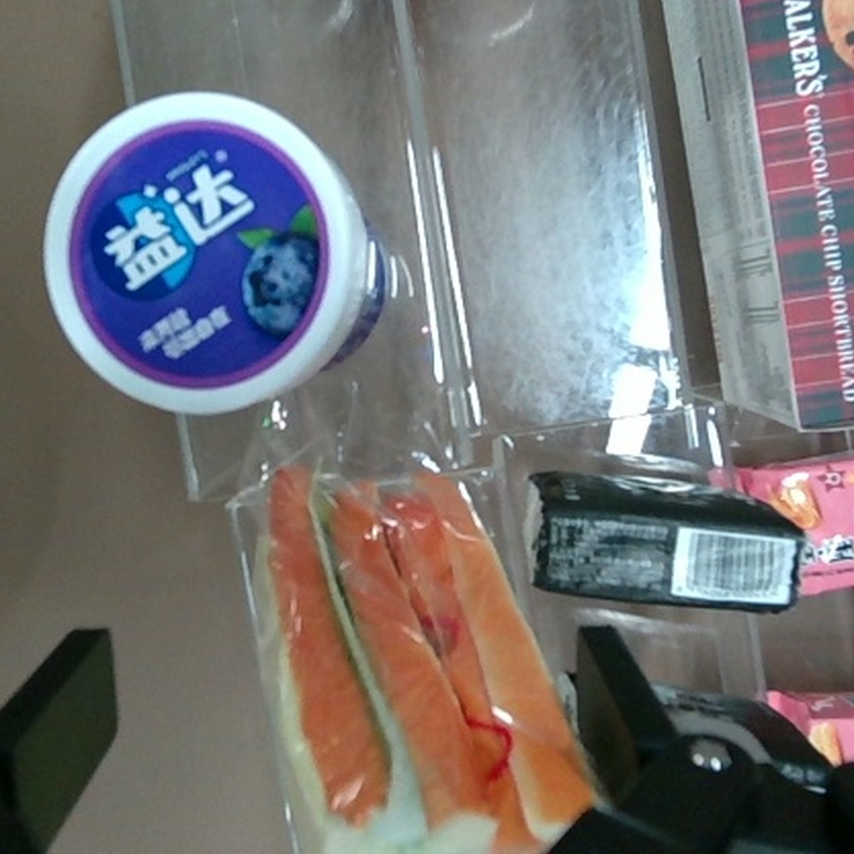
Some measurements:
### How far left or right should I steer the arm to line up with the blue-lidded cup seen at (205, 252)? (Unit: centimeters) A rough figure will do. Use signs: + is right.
-2

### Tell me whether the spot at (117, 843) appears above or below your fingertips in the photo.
below

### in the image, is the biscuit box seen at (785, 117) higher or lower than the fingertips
higher

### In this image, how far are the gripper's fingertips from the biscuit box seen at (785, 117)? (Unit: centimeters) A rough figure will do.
20

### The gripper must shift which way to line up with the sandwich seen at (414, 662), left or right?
right

